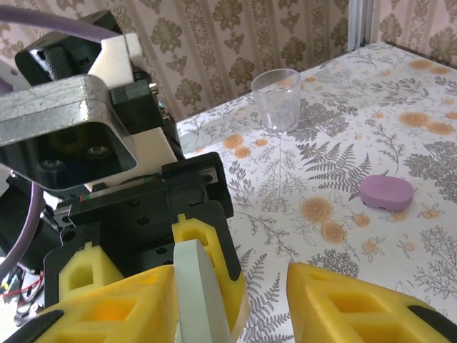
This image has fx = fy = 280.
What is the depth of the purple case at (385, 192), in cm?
36.2
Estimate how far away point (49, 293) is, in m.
0.120
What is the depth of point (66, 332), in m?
0.056
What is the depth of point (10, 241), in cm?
36.0
